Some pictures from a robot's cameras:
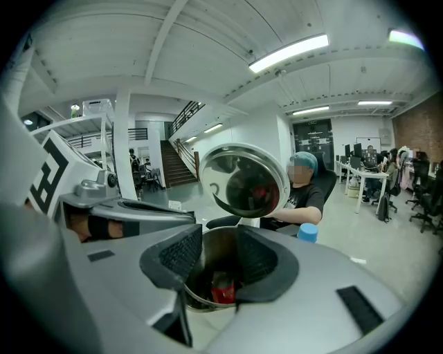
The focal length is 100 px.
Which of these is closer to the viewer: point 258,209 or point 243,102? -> Point 258,209.
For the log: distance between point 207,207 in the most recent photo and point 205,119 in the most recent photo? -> Approx. 356 centimetres.
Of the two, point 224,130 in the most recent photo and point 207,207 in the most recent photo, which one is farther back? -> Point 224,130 in the most recent photo.
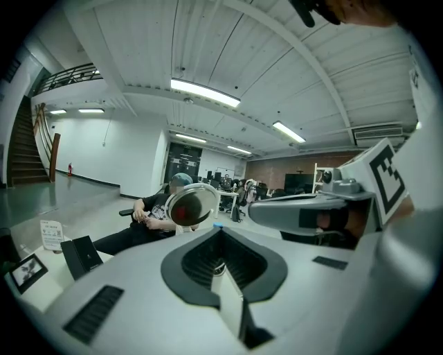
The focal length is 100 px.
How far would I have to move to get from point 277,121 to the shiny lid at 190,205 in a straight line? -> Approx. 254 centimetres.
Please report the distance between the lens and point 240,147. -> Approx. 462 centimetres.
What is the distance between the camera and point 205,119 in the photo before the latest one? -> Approx. 403 centimetres.
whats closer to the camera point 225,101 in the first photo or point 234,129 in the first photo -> Point 225,101 in the first photo.
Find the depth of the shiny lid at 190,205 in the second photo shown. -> Approx. 22 centimetres.
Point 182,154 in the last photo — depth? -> Approx. 458 centimetres.
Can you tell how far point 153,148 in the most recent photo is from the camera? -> Approx. 295 centimetres.
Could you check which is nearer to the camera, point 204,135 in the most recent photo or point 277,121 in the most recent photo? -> Point 277,121 in the most recent photo.
